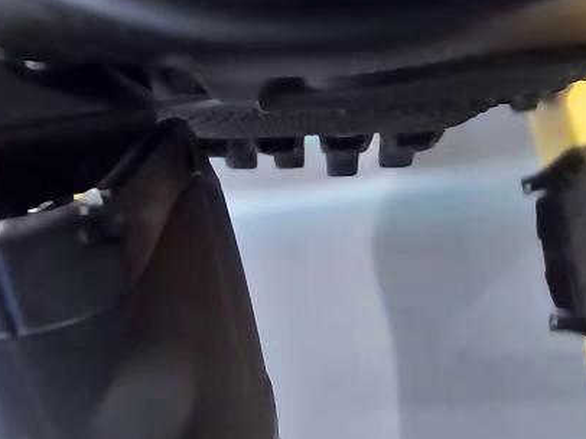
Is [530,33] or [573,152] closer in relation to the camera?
[530,33]

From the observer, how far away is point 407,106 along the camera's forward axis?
71 mm

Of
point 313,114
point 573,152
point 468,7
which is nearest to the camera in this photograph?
point 468,7

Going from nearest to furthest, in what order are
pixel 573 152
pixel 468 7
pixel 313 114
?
1. pixel 468 7
2. pixel 313 114
3. pixel 573 152

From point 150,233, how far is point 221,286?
0.022m

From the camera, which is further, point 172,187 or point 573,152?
point 573,152

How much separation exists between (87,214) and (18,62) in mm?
29

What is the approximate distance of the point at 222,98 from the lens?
70 millimetres

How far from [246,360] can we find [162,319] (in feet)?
0.091

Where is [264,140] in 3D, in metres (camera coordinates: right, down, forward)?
(-0.007, -0.019, 0.103)

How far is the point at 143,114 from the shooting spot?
67 mm

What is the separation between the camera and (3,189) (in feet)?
0.218

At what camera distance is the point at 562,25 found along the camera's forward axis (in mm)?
54

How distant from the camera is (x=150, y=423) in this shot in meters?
0.063

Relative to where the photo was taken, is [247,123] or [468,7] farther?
[247,123]

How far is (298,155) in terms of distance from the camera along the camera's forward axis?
0.114 metres

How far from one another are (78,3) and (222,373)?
2.35 inches

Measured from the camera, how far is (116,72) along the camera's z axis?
0.213 ft

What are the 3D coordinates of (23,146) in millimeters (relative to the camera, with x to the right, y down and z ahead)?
(-41, -11, 64)

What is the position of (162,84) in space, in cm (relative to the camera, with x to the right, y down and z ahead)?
(-2.1, -2.1, 6.7)

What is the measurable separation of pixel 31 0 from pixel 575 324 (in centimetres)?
30.6

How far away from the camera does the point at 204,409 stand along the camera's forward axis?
0.229ft

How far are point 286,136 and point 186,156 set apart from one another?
0.087ft
